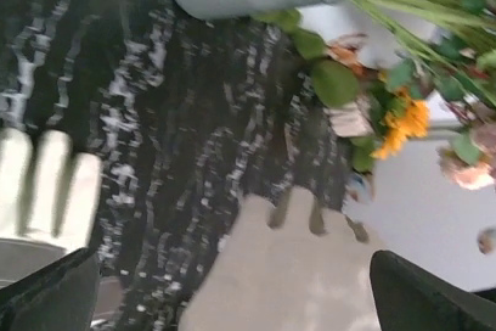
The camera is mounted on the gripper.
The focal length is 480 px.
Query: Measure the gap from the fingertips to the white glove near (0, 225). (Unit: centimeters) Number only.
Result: 28.8
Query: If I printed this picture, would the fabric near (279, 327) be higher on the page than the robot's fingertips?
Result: no
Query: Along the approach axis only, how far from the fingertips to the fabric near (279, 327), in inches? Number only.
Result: 1.2
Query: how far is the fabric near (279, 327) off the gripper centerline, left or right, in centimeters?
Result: right by 2.3
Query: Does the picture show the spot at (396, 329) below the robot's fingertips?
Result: yes
